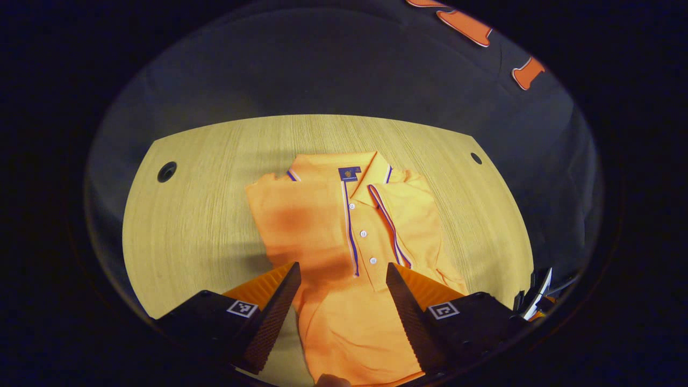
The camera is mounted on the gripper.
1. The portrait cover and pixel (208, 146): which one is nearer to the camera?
No portrait cover in this image
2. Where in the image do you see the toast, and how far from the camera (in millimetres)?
No toast visible
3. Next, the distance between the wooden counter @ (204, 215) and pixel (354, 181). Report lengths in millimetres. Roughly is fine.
243
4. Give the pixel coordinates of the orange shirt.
(344, 258)
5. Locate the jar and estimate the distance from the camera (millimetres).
Not in the image
